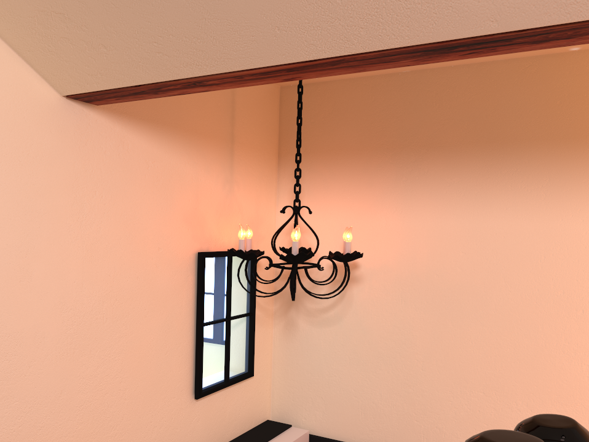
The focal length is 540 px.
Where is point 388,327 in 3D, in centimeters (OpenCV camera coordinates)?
(45, 51, 260)

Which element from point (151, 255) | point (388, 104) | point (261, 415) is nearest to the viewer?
point (151, 255)

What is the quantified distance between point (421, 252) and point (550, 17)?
1.56 meters

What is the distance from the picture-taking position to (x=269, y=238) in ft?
9.33

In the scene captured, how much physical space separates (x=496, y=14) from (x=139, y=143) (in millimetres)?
1351

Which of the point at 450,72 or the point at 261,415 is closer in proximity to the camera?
the point at 450,72

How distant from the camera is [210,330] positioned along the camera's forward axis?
2.41 m

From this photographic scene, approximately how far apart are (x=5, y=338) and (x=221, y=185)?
3.78 ft

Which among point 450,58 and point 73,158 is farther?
point 73,158

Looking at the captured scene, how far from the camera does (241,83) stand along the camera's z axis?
5.01 ft

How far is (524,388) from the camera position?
7.58 feet

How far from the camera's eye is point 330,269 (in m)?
2.74

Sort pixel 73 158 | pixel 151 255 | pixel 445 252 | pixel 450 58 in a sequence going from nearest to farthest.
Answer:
pixel 450 58, pixel 73 158, pixel 151 255, pixel 445 252

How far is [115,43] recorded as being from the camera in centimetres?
145

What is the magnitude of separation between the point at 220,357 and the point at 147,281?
0.62 metres

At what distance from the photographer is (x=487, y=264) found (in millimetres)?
2382

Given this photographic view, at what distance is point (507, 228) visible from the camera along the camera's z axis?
92.5 inches

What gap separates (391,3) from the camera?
1.13 meters

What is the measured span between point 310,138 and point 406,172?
0.55 m

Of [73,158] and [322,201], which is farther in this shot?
[322,201]

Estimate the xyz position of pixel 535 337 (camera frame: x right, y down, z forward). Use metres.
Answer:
(1.02, 0.49, 2.29)

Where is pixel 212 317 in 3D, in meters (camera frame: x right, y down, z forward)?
(-0.37, 0.43, 2.42)

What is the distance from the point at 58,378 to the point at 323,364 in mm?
1397
